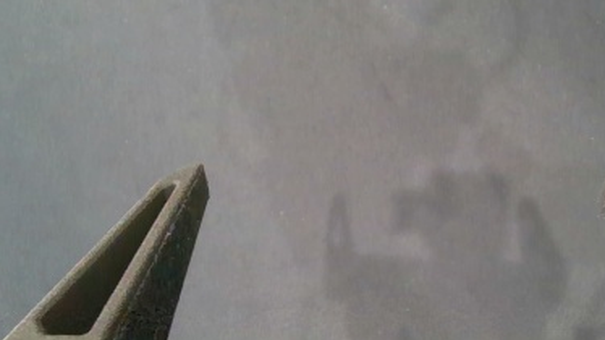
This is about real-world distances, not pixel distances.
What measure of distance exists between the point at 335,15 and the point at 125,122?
0.14 m

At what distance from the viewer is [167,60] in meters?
0.32

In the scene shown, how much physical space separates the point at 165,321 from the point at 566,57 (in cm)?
25.1

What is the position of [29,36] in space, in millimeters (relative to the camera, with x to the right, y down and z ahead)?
(-166, -81, 346)

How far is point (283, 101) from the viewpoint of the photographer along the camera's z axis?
1.008 feet

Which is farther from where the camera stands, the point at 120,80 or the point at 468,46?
the point at 120,80

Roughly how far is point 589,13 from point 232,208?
0.23 meters

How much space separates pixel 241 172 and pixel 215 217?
0.03m

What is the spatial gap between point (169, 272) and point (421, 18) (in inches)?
9.04

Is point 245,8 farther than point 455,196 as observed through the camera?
Yes

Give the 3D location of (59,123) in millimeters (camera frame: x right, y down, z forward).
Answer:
(-148, -28, 343)

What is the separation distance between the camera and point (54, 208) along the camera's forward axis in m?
0.34

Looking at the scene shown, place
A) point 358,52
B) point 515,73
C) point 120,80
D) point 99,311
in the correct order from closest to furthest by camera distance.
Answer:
1. point 99,311
2. point 515,73
3. point 358,52
4. point 120,80

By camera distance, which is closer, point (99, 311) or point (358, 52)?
point (99, 311)

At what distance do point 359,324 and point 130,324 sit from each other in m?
0.23

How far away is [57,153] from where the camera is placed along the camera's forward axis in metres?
0.34

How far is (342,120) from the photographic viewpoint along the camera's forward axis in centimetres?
29.9

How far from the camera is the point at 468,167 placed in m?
0.28

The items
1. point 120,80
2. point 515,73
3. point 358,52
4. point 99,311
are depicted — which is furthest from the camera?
point 120,80

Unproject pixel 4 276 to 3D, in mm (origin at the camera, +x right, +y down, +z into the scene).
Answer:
(-191, 69, 355)

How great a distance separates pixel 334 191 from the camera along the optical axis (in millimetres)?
302

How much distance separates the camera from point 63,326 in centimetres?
8.4

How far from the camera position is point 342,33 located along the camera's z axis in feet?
0.98
